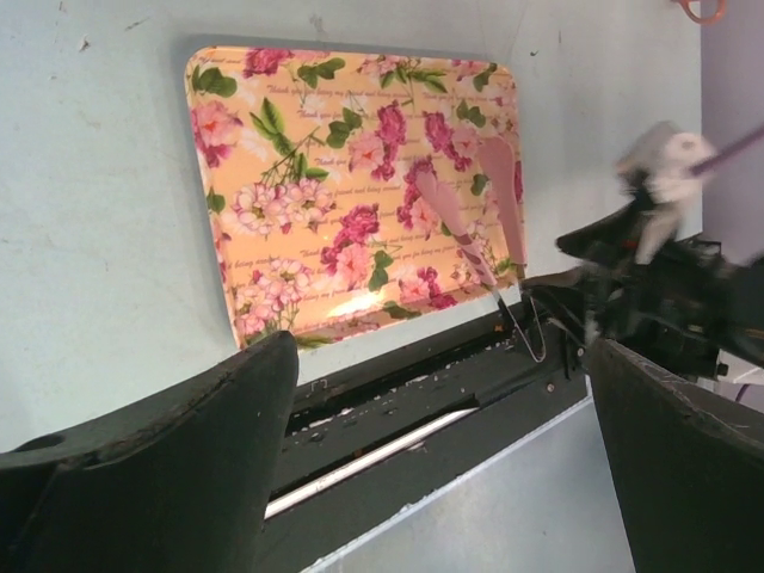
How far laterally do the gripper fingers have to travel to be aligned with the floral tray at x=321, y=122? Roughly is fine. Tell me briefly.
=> From here, 4 inches to the left.
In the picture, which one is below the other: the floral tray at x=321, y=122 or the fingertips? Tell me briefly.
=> The fingertips appear below the floral tray at x=321, y=122 in the picture.
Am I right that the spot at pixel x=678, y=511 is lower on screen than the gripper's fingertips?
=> Yes.
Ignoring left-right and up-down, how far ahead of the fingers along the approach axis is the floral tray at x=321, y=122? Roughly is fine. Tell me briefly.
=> Roughly 10 inches.
